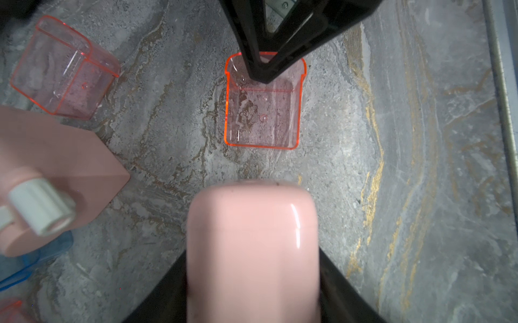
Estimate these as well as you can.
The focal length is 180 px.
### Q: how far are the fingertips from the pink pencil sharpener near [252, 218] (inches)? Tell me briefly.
roughly 1.5 inches

